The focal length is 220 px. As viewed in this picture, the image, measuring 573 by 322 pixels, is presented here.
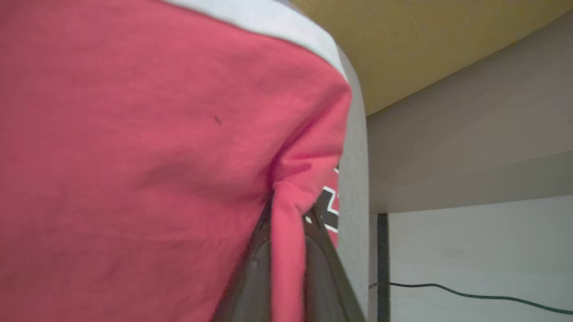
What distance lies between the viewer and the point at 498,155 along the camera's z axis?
0.339 metres

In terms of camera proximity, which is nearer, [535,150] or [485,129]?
[535,150]

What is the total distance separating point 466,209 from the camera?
530 millimetres

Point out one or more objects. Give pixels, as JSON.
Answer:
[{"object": "garment", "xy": [134, 156]}]

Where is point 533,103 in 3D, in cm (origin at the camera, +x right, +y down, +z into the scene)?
(37.0, -11.3, 31.2)

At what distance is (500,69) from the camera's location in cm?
35.5

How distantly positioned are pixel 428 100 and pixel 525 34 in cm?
16.8

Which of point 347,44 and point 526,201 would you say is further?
point 526,201

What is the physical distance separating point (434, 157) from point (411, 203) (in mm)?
178

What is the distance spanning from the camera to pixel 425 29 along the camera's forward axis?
0.325 metres

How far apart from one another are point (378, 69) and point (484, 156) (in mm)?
232

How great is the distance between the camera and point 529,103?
0.317 metres

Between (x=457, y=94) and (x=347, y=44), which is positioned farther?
(x=457, y=94)

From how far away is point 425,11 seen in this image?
30.1 centimetres

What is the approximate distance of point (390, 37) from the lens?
0.344m

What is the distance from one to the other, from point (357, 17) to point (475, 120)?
26.7cm

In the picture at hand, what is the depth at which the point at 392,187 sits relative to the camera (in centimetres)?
47.9

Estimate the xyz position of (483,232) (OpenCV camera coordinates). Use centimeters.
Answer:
(45.1, 12.3, 49.5)
